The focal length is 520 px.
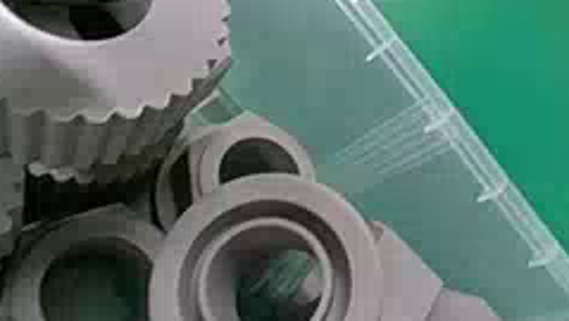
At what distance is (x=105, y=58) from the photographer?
17.3 cm

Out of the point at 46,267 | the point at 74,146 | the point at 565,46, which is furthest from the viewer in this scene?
the point at 565,46

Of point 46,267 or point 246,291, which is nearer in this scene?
point 46,267

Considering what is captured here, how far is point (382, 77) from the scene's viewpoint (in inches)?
10.32

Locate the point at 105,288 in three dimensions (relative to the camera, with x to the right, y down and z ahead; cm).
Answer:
(-9.6, 7.1, 29.6)

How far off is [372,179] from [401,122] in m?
0.053

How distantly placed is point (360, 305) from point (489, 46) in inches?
15.83

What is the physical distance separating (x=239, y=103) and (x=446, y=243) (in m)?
0.162

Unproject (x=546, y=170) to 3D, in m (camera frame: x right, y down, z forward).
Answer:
(0.270, 0.010, 0.500)

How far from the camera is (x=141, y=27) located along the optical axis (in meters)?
0.181

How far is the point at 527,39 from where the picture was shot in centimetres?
54.8

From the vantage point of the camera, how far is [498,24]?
0.532 metres

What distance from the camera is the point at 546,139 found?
1.686 feet

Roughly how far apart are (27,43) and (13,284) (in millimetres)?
116

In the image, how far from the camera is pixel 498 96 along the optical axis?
499 millimetres

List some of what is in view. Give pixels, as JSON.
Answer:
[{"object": "clear bin", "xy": [327, 67]}]

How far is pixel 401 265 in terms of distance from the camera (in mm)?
271

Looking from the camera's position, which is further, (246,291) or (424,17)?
(424,17)
